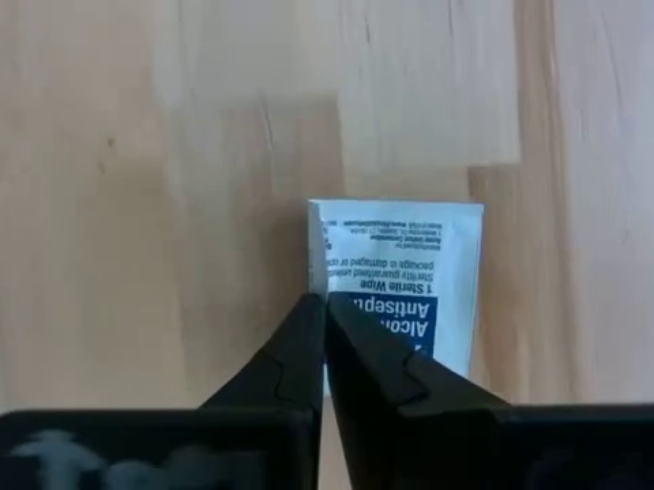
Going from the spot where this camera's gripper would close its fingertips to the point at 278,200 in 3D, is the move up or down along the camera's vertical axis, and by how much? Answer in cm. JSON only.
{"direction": "up", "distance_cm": 2.9}

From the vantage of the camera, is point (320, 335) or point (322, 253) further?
point (322, 253)

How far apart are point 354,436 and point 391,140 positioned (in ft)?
0.218

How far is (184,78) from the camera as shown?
0.102 m

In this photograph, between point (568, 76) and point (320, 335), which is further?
point (568, 76)

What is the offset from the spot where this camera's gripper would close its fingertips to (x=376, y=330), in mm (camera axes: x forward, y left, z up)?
(-22, -8, 2)

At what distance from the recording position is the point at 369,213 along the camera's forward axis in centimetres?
10.6

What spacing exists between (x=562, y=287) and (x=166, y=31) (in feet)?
0.374

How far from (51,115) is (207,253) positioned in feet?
0.163

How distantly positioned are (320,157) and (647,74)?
0.266 ft

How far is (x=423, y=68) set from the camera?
0.107 metres

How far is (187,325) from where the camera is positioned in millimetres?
107

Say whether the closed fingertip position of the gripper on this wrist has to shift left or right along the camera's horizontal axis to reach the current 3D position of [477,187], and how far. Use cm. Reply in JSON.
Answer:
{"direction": "right", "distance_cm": 3.5}

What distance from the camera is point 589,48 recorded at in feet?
0.363

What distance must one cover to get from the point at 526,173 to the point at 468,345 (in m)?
0.044

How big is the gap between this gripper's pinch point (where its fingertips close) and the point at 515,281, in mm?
46

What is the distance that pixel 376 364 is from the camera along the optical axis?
0.074 meters

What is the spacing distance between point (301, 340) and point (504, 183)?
0.215ft

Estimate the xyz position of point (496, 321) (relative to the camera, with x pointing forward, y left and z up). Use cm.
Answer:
(11.4, -4.2, -1.9)

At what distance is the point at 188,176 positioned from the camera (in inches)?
4.11

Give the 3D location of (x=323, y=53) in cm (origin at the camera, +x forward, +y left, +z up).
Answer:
(10.5, 0.1, 4.5)

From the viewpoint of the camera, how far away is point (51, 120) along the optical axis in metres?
0.100

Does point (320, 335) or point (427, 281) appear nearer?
point (320, 335)

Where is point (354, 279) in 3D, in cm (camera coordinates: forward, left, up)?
(10.7, -0.6, -0.8)

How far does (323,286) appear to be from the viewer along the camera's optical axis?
10.7 cm
